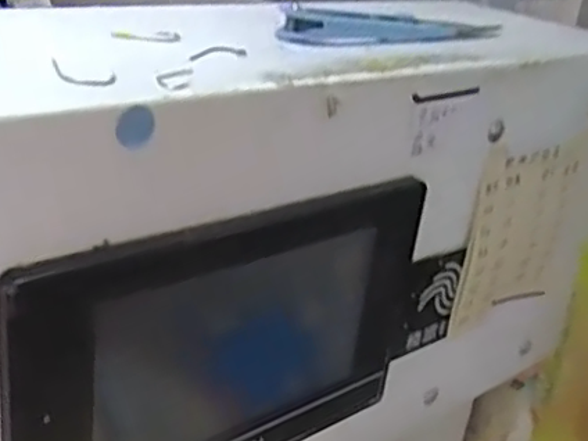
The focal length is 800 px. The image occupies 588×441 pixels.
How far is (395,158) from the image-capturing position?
0.241 meters

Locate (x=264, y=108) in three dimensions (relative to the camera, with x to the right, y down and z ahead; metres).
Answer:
(-0.007, -0.028, 0.198)

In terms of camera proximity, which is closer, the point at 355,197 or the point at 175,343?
the point at 175,343

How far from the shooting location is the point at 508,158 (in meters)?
0.286

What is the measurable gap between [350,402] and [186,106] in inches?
5.19

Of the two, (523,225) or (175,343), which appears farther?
(523,225)

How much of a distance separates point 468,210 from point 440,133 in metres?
0.039

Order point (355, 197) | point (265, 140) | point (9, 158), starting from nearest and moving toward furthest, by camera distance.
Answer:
point (9, 158), point (265, 140), point (355, 197)

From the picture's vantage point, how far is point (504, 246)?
0.985 feet

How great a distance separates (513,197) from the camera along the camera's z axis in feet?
0.968

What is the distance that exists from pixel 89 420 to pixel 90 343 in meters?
0.022

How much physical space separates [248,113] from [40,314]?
6.8cm

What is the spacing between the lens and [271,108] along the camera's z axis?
200 millimetres

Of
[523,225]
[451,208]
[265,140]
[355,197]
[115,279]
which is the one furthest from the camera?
[523,225]

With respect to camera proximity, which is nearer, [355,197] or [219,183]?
[219,183]

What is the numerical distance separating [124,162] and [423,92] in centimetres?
10.2

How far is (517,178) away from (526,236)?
1.15 inches

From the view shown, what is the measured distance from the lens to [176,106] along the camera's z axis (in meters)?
0.179

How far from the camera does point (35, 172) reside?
6.31 inches

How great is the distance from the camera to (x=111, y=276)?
0.180 m

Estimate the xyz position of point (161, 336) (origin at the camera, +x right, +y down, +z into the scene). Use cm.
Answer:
(-3.3, 2.9, 20.0)

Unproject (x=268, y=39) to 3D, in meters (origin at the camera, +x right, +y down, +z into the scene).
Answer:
(-0.008, -0.055, 0.244)

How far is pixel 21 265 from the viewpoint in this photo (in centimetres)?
16.6
